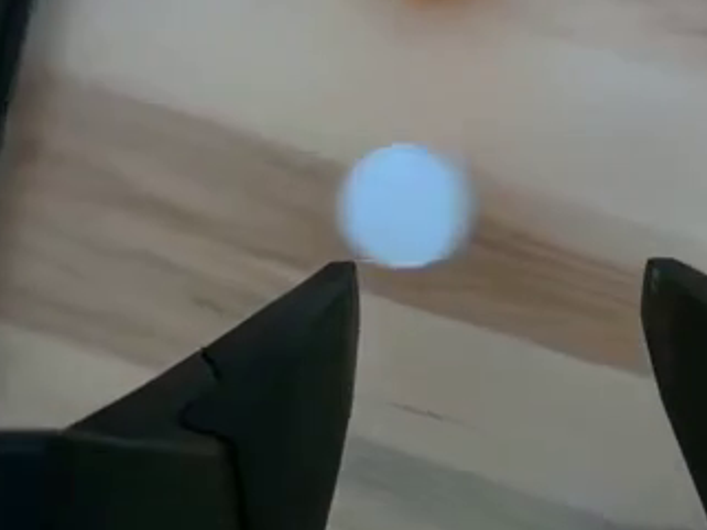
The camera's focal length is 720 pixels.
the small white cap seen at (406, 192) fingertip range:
4 cm
